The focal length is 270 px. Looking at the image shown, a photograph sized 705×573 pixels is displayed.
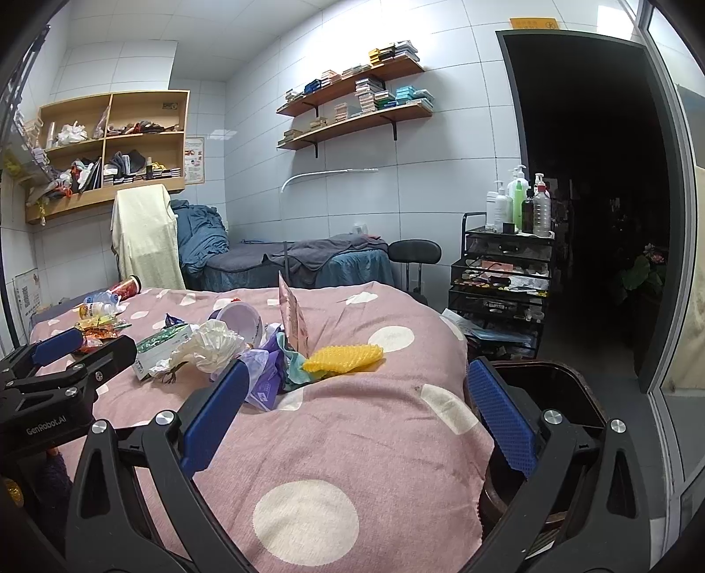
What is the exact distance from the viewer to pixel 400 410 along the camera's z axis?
0.770 feet

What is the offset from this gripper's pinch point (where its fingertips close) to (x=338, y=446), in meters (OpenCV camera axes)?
(-0.017, 0.095, 0.064)

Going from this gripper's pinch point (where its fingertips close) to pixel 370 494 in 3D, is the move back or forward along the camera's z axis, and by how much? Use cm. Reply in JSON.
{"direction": "forward", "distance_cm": 1.9}

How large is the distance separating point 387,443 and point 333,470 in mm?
52

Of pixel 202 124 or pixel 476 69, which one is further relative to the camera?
pixel 202 124

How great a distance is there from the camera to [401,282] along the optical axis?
1.593 metres

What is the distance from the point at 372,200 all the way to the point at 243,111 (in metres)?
2.060

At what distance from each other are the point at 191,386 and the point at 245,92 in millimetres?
3219

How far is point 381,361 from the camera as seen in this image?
1.118 feet

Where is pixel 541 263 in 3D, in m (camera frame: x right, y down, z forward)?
(0.609, -0.072, 0.748)

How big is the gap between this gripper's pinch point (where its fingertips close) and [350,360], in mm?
184

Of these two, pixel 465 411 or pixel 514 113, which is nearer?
pixel 465 411

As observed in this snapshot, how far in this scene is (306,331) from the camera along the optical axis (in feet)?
1.483

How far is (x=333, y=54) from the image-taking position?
1.513 meters

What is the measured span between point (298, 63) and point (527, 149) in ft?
6.485

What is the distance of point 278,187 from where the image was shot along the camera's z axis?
222.9 cm

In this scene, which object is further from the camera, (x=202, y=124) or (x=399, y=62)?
(x=202, y=124)

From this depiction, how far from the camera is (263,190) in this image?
7.812 feet

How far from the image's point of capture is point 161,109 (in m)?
1.475

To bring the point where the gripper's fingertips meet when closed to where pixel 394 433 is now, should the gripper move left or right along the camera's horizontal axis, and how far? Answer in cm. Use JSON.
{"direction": "right", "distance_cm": 3.0}

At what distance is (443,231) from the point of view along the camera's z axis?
4.720 feet

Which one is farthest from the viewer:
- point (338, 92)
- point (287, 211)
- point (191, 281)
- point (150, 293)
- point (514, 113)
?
point (287, 211)

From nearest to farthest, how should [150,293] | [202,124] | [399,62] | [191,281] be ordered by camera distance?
[150,293], [399,62], [191,281], [202,124]

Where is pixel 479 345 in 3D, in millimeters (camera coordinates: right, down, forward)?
(390, 193, 796)

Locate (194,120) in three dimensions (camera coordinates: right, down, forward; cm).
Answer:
(-195.4, -196.8, 236.2)

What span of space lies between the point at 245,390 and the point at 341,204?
72.32 inches

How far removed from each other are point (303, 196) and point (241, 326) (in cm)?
183.7
